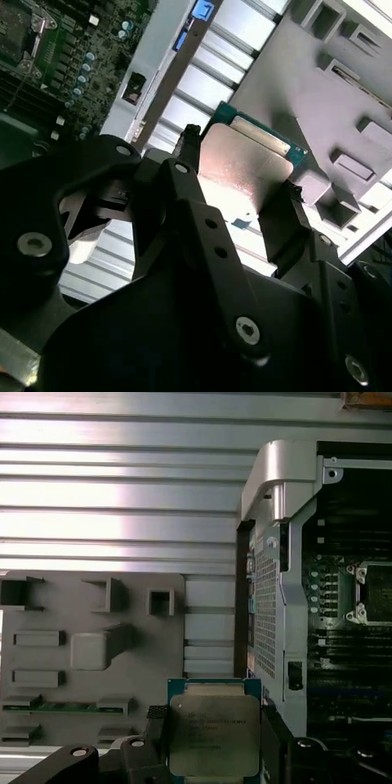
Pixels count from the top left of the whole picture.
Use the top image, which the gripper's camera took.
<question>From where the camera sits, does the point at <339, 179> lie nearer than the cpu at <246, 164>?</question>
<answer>No</answer>
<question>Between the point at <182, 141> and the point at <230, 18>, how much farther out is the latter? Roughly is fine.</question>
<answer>Approximately 19 centimetres</answer>
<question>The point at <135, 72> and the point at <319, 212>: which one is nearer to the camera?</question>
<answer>The point at <135, 72></answer>
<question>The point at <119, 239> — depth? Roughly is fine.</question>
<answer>Approximately 50 centimetres</answer>
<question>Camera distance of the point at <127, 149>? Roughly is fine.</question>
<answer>Approximately 11 centimetres</answer>
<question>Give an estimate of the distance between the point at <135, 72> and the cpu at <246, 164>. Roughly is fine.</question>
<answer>Approximately 10 centimetres</answer>
